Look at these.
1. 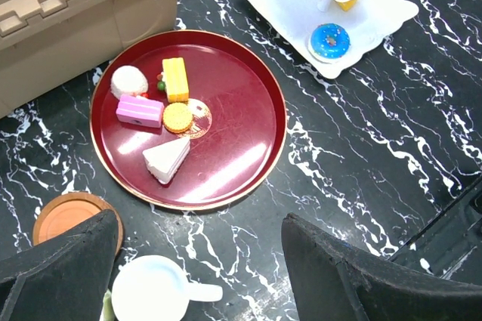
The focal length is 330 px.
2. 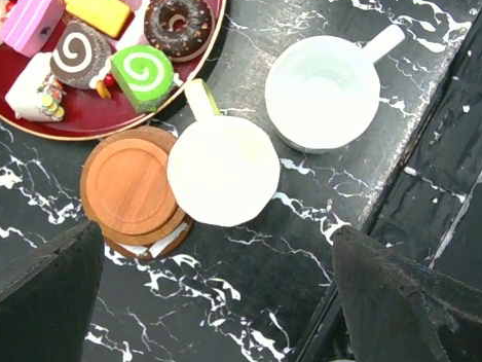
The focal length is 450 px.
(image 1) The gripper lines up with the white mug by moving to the left.
